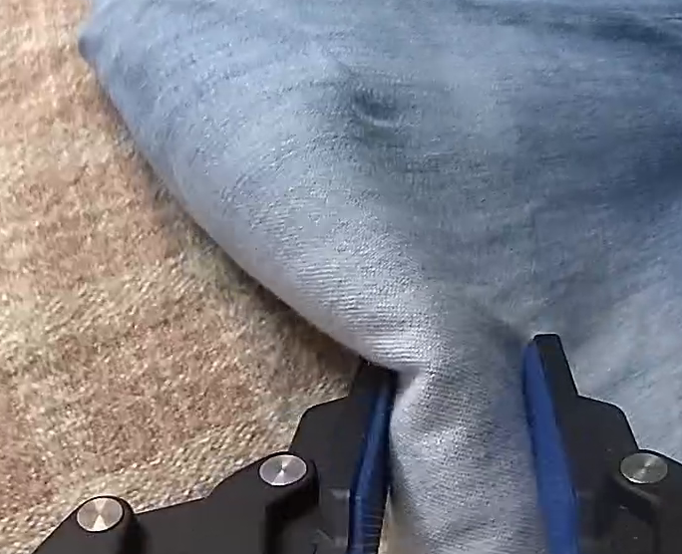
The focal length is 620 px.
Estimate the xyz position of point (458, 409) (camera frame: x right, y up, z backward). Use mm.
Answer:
(20, -23, -103)

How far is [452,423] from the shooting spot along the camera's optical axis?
102 millimetres

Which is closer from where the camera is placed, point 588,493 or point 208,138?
point 588,493

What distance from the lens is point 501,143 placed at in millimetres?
145

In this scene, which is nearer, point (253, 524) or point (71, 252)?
point (253, 524)

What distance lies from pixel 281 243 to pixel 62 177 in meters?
0.057

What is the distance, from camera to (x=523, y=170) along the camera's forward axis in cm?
14.6

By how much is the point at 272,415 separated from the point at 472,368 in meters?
0.044

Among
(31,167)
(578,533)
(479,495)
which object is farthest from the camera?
(31,167)

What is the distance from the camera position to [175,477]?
0.367 ft

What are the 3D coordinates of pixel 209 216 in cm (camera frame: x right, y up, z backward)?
(-2.6, 1.1, -12.1)

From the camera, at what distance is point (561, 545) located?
0.071 meters

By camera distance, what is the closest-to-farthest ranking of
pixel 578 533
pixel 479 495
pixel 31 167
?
pixel 578 533, pixel 479 495, pixel 31 167

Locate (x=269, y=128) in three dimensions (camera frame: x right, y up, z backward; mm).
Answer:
(-14, 29, -117)

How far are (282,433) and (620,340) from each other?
0.274ft

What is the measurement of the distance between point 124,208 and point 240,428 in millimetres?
54

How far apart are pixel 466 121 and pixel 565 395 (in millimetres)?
75

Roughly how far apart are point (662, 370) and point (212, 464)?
0.109 meters

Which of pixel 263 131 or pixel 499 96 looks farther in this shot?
pixel 499 96

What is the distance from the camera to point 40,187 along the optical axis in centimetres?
12.5

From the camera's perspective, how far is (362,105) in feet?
0.431

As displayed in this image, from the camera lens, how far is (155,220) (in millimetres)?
134

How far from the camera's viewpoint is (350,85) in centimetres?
13.1
